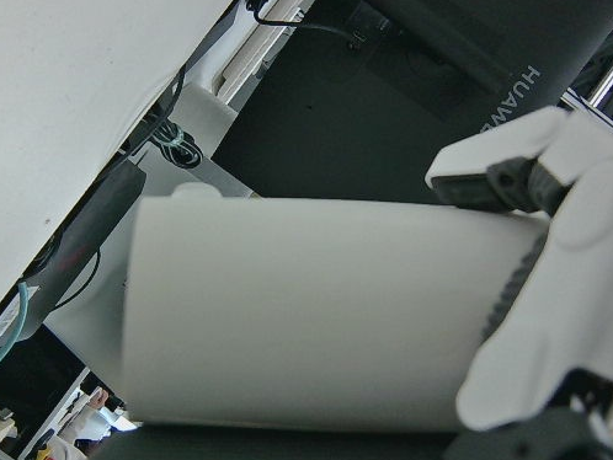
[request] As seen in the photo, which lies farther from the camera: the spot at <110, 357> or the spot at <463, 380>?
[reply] The spot at <110, 357>.
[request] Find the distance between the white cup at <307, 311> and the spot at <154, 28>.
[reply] 34.3 cm.
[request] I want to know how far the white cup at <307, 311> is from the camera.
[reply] 10.0 cm.
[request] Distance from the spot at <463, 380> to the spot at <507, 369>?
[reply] 1.9 cm.
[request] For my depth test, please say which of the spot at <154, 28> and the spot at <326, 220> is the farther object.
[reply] The spot at <154, 28>.
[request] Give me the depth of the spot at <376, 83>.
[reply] 70.7 cm.
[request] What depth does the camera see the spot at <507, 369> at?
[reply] 8.5 cm.
